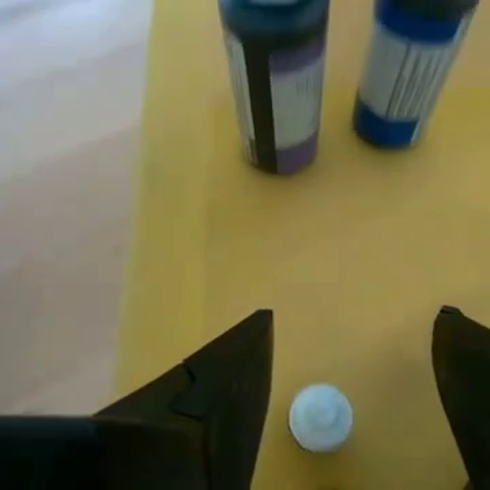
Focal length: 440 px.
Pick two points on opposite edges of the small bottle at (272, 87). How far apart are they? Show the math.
True size ≈ 3.2 cm
Endpoints: (232, 87), (321, 87)
Apparent size = 321 - 232 = 89 px
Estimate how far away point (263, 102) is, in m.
0.153
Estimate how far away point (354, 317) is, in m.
0.171
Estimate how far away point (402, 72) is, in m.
0.163
